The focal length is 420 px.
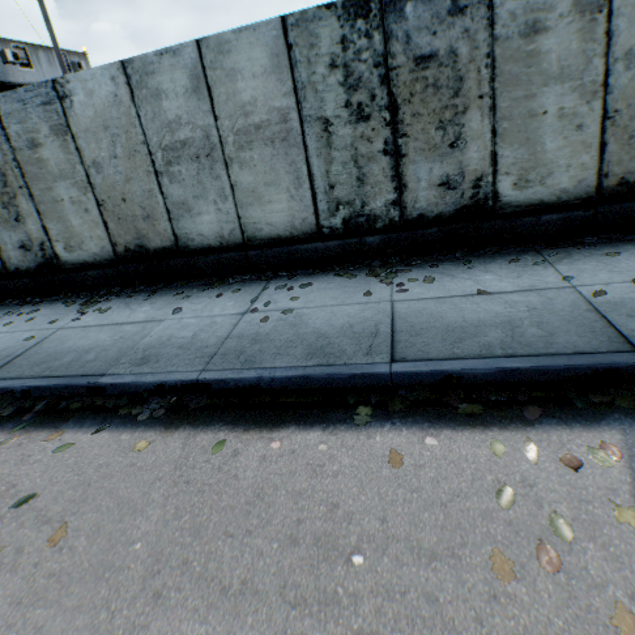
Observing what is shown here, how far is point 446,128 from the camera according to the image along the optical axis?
5402mm

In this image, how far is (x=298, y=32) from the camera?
5154 millimetres

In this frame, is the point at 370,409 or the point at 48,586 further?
the point at 370,409

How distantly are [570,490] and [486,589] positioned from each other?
0.85 meters

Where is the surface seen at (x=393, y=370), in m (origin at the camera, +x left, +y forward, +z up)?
(-0.65, 3.68, -0.44)

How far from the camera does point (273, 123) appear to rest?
570cm

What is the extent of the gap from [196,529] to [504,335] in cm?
299

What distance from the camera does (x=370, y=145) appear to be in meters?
5.64

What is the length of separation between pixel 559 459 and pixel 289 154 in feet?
15.9

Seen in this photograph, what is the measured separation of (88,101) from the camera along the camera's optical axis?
19.6 feet

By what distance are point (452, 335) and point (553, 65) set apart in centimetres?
361

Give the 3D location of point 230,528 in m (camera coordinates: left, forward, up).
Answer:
(0.56, 2.73, -1.33)

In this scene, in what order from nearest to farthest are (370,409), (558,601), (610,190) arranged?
1. (558,601)
2. (370,409)
3. (610,190)

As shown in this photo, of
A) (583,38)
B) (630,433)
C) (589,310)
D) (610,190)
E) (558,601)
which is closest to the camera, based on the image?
(558,601)

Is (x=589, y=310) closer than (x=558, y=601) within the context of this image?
No

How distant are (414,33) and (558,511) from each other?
17.1ft

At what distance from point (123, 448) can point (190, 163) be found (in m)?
4.31

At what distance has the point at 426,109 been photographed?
17.5 ft

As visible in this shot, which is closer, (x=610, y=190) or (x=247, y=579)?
(x=247, y=579)

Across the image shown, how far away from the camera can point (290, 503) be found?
2834mm

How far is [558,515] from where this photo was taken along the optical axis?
2.49m

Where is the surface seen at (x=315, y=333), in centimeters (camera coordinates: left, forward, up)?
(3, 454, -16)

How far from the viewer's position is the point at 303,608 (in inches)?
88.2
